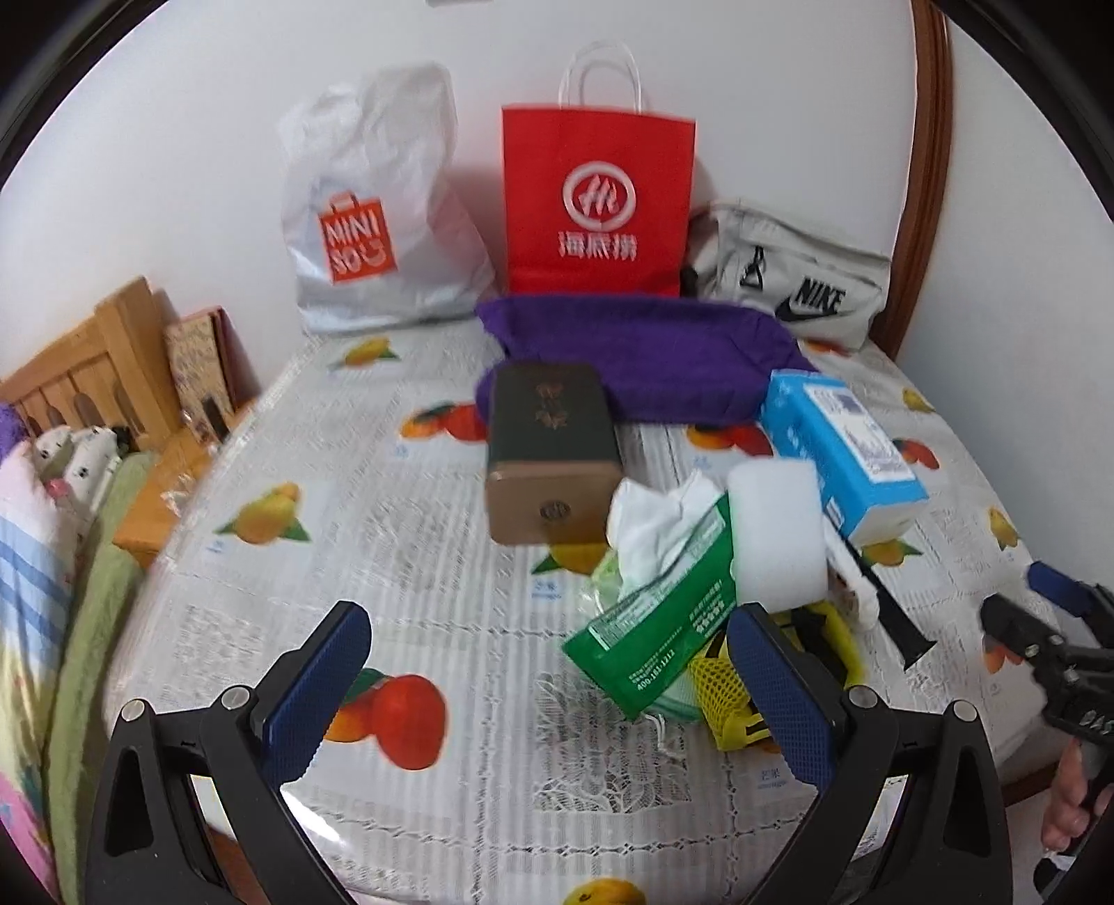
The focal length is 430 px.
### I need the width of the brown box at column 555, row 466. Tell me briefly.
Just about 75 millimetres.

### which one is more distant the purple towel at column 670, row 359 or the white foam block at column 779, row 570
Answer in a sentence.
It's the purple towel.

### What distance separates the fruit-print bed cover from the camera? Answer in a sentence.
That's 174 millimetres.

